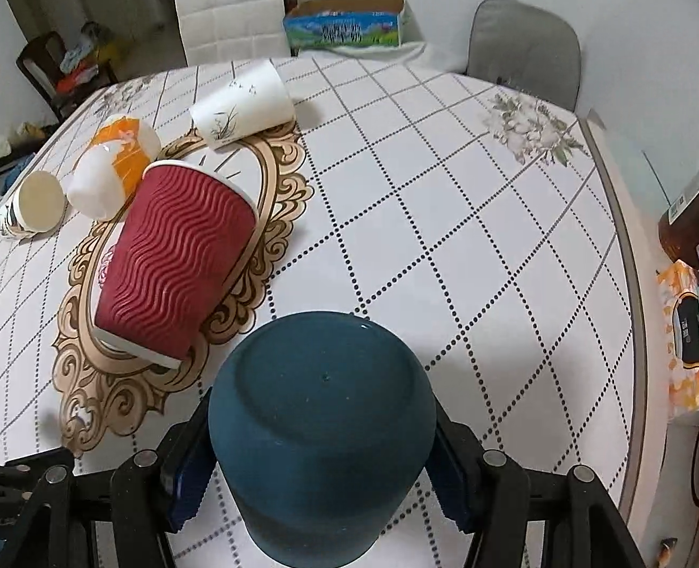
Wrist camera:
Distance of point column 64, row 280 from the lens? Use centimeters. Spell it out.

Twenty-three centimetres

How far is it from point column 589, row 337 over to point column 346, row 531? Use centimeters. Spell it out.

Twenty-four centimetres

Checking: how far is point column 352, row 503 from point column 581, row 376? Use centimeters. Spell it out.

Twenty-two centimetres

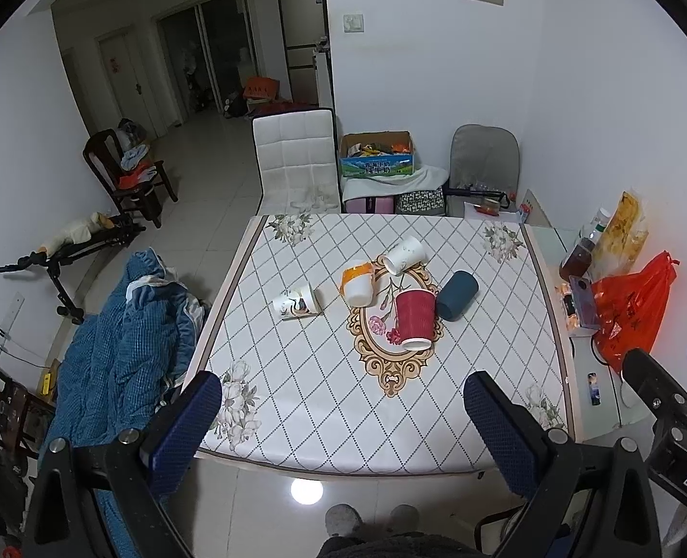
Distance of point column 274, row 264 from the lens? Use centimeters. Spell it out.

Seventy-seven centimetres

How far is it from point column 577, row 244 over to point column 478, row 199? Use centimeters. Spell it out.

Eighty centimetres

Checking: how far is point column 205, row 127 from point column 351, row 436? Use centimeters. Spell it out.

Four hundred fifty centimetres

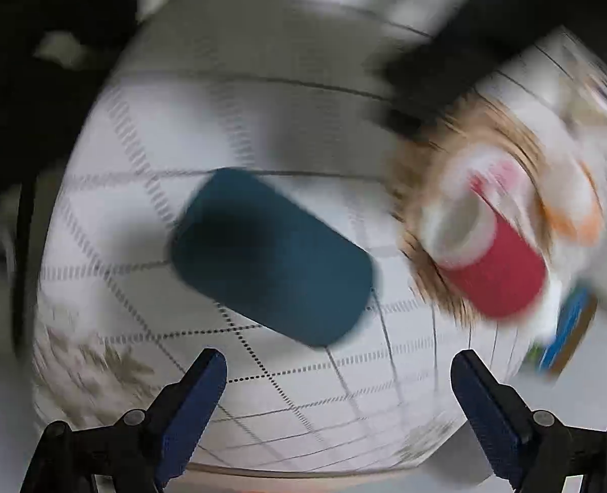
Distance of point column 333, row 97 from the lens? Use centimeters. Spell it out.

Seventeen centimetres

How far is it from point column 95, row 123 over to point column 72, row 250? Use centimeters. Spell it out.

Eight centimetres

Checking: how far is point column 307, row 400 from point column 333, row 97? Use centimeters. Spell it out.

Twenty-eight centimetres

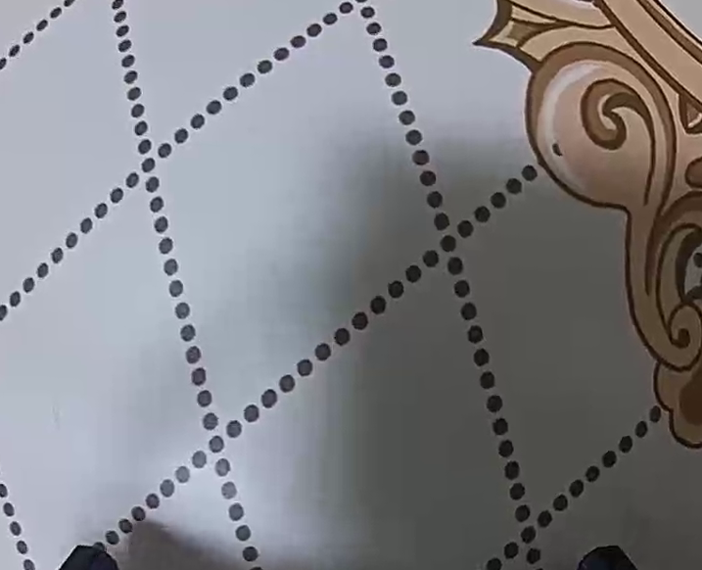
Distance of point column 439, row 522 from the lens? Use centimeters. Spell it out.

Thirteen centimetres

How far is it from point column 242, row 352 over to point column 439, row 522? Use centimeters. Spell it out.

Six centimetres

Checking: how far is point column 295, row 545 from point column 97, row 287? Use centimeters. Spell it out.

Eight centimetres

